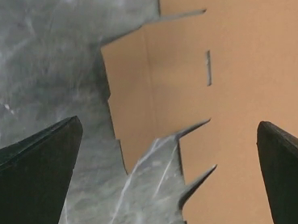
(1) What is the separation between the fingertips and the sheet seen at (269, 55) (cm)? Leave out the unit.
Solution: 18
